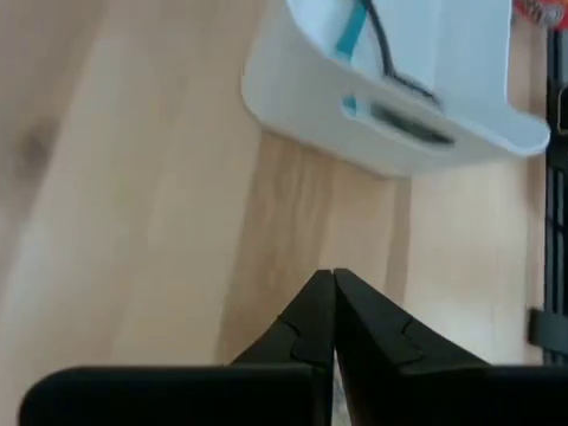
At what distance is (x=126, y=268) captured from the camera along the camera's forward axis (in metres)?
0.173

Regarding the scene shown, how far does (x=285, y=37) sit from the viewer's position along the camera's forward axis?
13.8cm

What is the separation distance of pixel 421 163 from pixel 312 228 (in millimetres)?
70

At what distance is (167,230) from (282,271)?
61mm

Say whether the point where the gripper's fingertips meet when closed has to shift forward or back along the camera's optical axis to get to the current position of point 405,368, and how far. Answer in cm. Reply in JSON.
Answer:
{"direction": "back", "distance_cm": 5.3}

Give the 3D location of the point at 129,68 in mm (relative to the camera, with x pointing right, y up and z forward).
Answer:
(-74, 70, 188)

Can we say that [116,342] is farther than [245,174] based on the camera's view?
No

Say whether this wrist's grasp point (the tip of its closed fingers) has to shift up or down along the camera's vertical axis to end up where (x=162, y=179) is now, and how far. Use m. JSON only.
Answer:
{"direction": "up", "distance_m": 0.036}

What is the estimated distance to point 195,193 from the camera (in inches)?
7.51

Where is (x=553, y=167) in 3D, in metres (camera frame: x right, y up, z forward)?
(0.219, 0.037, 0.299)

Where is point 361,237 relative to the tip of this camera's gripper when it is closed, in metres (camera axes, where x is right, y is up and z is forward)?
(0.030, 0.006, 0.114)

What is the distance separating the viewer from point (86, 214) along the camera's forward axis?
0.171m

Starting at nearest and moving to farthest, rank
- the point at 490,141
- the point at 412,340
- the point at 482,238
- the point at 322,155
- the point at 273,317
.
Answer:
the point at 412,340 < the point at 490,141 < the point at 273,317 < the point at 322,155 < the point at 482,238

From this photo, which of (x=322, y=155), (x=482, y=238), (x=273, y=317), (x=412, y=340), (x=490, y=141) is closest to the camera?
(x=412, y=340)

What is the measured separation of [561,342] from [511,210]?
10.1 centimetres

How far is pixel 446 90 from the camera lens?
0.247 meters

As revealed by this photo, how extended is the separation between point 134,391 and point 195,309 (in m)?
0.152

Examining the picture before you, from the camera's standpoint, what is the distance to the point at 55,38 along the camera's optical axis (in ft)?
0.581

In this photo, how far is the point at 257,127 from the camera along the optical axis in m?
0.209

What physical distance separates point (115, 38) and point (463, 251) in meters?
0.238

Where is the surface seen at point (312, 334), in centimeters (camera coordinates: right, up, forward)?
(0.5, -2.1, 6.7)

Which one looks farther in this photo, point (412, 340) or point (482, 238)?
point (482, 238)

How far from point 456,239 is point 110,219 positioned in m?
0.207

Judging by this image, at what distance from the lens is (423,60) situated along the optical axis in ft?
0.854

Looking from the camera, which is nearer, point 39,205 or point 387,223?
point 39,205

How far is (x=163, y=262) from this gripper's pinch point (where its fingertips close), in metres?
0.100

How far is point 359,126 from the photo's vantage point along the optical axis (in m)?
0.178
